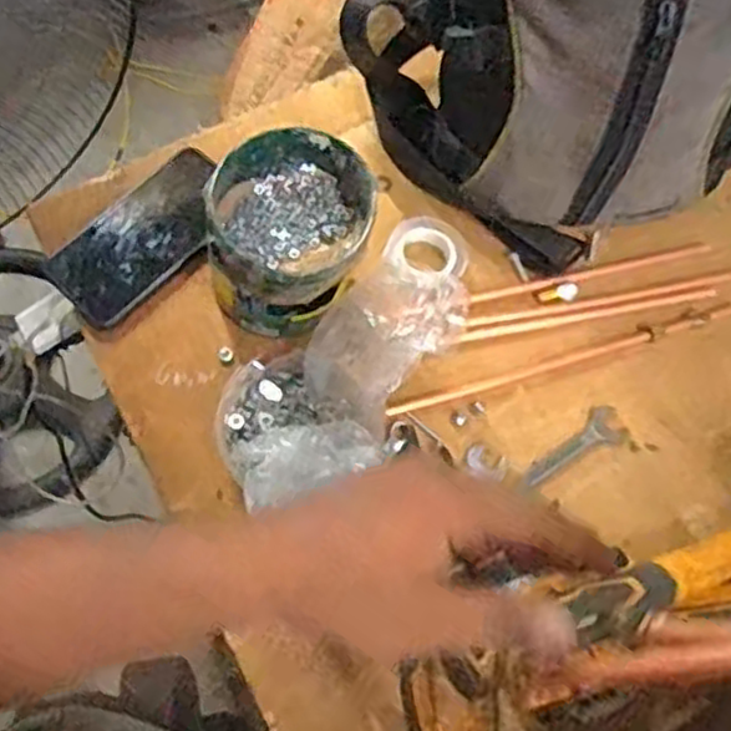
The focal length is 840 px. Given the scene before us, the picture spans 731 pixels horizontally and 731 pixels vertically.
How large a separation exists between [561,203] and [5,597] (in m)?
0.492

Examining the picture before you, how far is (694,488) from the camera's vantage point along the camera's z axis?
26.45 inches

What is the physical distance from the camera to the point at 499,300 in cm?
68.6

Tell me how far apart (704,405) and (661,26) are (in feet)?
0.929

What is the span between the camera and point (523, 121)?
622 millimetres

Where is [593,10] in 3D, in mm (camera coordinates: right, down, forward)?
(139, -226, 548)

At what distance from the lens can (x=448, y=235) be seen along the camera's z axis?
685mm

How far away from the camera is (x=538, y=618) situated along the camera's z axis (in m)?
0.349

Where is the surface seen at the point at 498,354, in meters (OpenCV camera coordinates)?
(0.095, -0.012, 0.675)

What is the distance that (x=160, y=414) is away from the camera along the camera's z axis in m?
0.613

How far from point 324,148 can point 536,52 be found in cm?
15.3

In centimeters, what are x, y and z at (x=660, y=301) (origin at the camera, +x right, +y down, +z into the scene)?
(21.9, -5.4, 70.7)

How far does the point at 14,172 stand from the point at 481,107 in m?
1.583

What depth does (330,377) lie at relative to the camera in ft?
2.012

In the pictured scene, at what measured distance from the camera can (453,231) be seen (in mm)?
687

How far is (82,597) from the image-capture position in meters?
0.351
